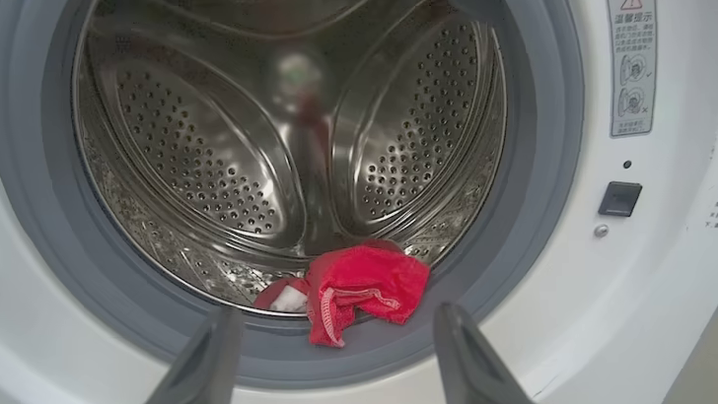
**I need to know: is the grey gasket at <363, 359> nearer the camera than point <120, 49> is?**
Yes.

**I need to know: is point <119, 261> nearer the camera than point <317, 164> is?**
Yes.

**I need to know: is point <654, 209> nearer the camera than point <421, 75> is?**
Yes.

**I need to know: is point <317, 177> nearer the camera than point <669, 55> is?**
No.

